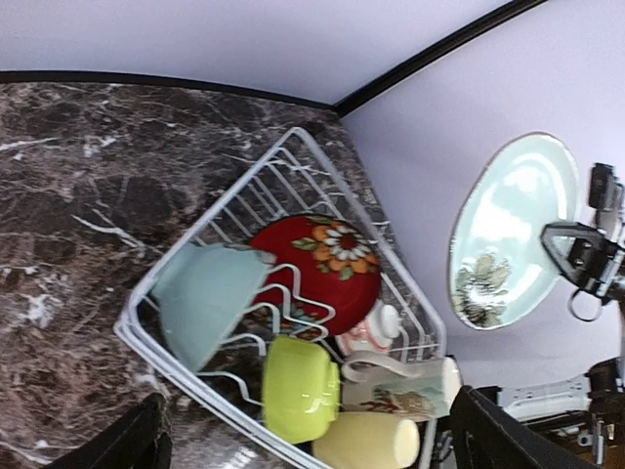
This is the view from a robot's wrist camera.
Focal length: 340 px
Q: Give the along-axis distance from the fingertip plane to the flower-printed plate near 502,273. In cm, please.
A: 19.8
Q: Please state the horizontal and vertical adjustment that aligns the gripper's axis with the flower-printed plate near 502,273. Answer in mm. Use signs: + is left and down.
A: -199, 70
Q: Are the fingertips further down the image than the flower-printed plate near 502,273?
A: yes
